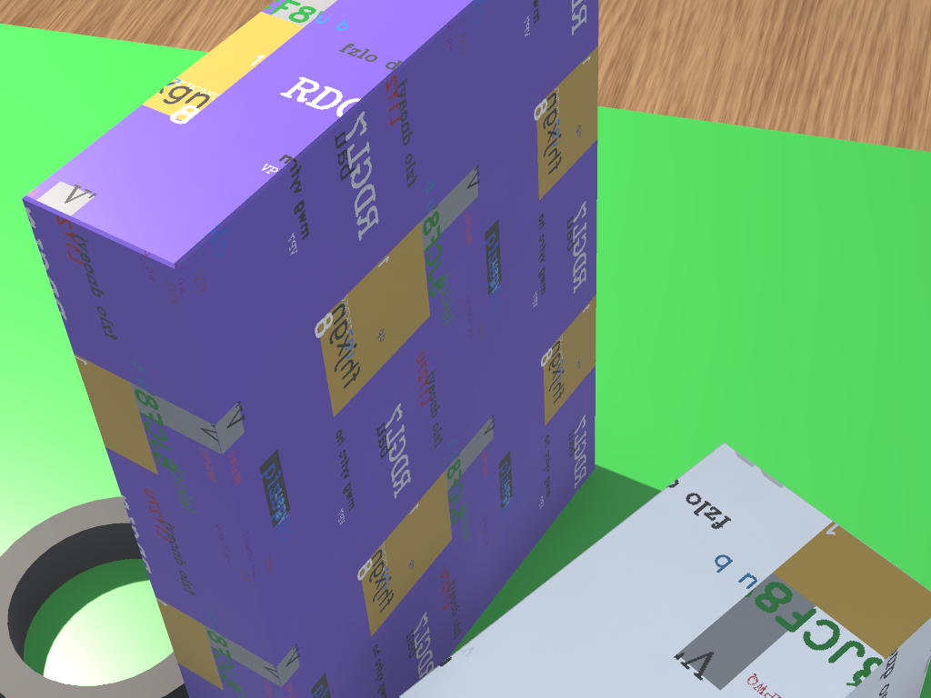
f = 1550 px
Tell me the distance between the camera and the point at (245, 682). (Unit: inches) A rough figure will do.
20 inches

From the viewpoint of this shot, is the point at (542, 343) under 45 inches away? Yes or no?
yes

Checking: how far is the point at (196, 154) from my camera right now? (Unit: inches) A rough figure will do.
15 inches

How far back from the lens is the point at (67, 261)? (Unit: inches) A rough figure will do.
15 inches

What's the straight distance from the point at (542, 343) over to the point at (67, 261)? (Unit: inches) A rough figure will do.
9 inches

Does the point at (250, 5) lie beyond 70 inches of the camera? Yes or no?
yes

